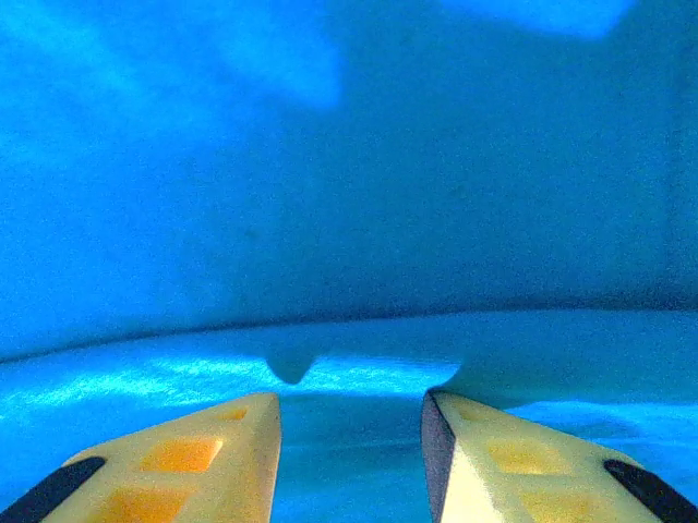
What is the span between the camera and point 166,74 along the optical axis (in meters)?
0.081

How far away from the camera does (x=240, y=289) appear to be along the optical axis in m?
0.097

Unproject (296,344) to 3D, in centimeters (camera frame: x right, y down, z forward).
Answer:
(-1.1, 1.7, 9.0)

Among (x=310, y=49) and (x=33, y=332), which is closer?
(x=310, y=49)

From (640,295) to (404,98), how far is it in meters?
0.056

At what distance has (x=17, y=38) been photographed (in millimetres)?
85

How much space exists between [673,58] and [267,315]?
0.282 feet

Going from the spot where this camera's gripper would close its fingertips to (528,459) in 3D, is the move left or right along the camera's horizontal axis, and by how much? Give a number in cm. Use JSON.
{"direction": "right", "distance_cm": 2.9}

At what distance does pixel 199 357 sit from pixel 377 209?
0.051 metres

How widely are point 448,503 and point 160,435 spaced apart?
1.97 inches

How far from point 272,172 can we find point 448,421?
0.057 m

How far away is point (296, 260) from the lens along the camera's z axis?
9.0 centimetres

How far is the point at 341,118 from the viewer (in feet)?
0.258

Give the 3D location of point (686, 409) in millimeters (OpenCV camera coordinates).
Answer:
(64, 28, 80)

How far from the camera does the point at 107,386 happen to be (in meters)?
0.099

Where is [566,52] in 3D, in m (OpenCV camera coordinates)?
(0.036, -0.034, 0.069)

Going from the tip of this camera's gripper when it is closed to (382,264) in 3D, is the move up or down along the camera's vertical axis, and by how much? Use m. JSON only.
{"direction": "up", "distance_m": 0.033}

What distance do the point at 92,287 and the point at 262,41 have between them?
7.0 cm

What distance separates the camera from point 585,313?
0.261 ft

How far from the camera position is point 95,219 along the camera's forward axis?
9.6 centimetres

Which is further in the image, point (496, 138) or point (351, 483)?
point (351, 483)

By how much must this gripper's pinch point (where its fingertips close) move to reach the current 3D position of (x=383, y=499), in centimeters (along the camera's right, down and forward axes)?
(0.8, 3.0, 2.0)

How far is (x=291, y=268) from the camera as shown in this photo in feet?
0.298

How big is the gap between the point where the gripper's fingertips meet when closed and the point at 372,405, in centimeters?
0.5

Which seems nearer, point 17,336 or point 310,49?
point 310,49
